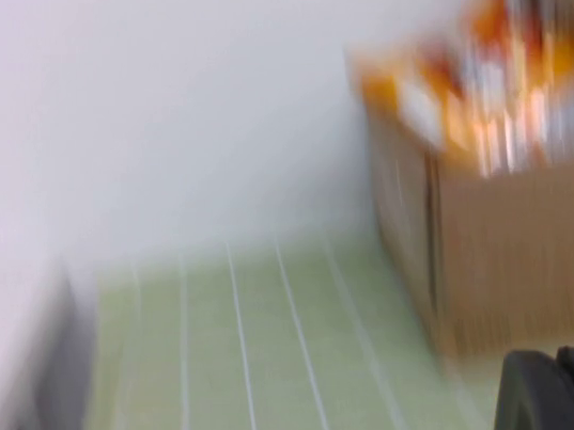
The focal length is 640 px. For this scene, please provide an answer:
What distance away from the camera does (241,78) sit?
1.975ft

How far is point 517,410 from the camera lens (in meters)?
0.10

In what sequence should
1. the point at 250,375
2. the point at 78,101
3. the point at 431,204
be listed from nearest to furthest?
the point at 431,204
the point at 250,375
the point at 78,101

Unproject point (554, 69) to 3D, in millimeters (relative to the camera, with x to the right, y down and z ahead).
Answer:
(185, -100, 451)

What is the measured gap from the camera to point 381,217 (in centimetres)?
62.9

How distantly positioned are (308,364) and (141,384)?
13.8 centimetres

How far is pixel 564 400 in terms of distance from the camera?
89 mm

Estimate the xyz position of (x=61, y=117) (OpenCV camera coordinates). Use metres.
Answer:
(-0.209, -0.090, 0.608)

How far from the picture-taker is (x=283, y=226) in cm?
67.1

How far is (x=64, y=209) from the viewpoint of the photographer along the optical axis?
2.127 ft

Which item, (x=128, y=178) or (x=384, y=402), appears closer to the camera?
(x=384, y=402)

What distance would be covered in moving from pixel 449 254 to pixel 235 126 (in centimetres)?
26.9

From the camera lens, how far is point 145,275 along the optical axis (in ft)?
2.24

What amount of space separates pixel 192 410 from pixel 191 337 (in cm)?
9.6

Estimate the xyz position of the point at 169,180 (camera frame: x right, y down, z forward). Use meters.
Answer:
(-0.116, -0.034, 0.642)

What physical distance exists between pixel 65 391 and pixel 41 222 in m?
0.20

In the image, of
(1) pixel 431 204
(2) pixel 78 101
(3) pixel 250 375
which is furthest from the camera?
(2) pixel 78 101

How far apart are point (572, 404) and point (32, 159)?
61.1 cm

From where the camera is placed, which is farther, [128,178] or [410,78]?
[128,178]

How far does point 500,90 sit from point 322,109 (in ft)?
0.68

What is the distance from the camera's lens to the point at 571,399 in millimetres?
90

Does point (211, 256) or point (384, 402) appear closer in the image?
point (384, 402)

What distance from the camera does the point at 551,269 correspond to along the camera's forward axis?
0.45 meters
